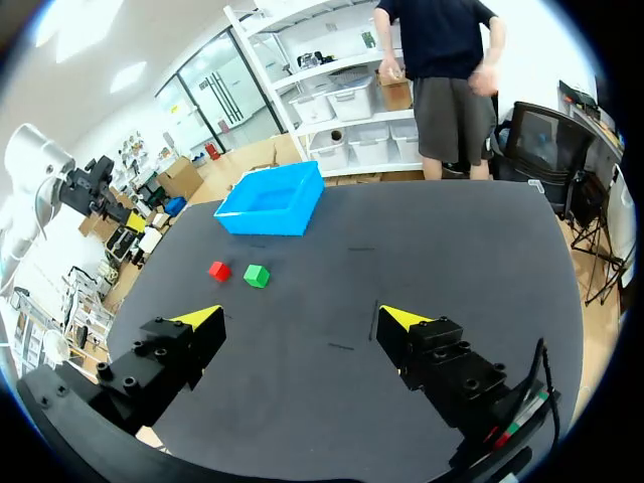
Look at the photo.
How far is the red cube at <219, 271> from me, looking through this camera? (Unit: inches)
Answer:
16.0 in
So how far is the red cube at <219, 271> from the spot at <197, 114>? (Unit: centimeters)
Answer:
429.9 cm
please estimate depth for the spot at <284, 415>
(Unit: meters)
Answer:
0.203 m
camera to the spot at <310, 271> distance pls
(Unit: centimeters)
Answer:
35.4 cm
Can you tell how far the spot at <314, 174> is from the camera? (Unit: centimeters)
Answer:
44.7 cm
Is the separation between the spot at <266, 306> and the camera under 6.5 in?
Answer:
No
